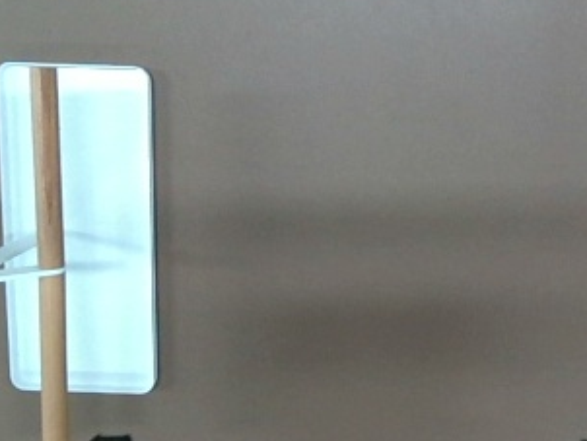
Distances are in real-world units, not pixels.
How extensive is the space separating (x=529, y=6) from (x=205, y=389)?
364 millimetres

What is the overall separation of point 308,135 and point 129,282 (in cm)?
17.0

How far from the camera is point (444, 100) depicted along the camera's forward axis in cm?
51.4

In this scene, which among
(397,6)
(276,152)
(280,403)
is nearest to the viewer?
(397,6)

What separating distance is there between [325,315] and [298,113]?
14.9cm

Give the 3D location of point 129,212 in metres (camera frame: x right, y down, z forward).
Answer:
(-0.115, -0.007, 0.561)

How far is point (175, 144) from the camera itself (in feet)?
1.797

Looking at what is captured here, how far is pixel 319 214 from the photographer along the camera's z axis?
0.544 m

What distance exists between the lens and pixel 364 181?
534mm

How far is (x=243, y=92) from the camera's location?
1.748ft

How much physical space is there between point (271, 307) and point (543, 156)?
0.225m

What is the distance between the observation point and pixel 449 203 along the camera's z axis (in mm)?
529

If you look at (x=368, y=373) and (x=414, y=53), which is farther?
(x=368, y=373)

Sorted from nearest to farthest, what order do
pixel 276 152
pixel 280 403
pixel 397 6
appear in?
1. pixel 397 6
2. pixel 276 152
3. pixel 280 403

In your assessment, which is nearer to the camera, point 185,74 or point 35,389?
point 185,74

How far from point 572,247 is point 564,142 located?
7.7 cm

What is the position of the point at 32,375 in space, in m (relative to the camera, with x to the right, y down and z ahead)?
(-0.189, 0.113, 0.596)

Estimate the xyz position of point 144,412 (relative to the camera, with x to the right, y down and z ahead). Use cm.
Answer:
(-10.8, 14.3, 59.6)

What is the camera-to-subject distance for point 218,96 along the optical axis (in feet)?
1.758

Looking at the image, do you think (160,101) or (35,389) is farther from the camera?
(35,389)

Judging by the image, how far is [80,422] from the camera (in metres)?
0.604

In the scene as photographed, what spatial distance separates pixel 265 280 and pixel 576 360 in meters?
0.237

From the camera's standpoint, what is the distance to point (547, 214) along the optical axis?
0.521 meters
